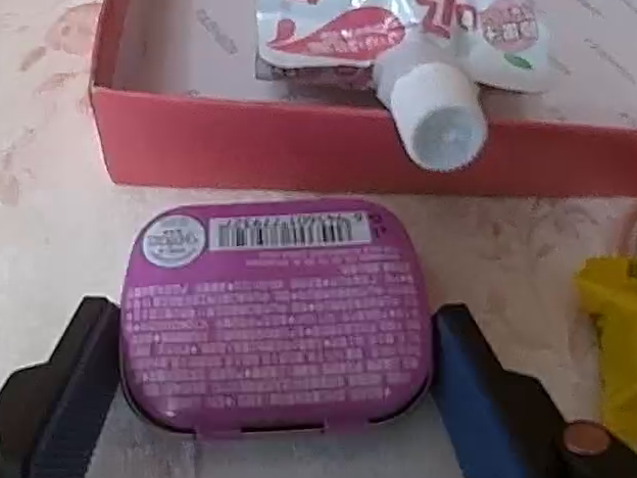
[request] What's the purple tin at 271,313's width in mm?
[reply] 57
[request] How far away from the viewer does the yellow candy packet at 633,303 sit in mm?
[reply] 115
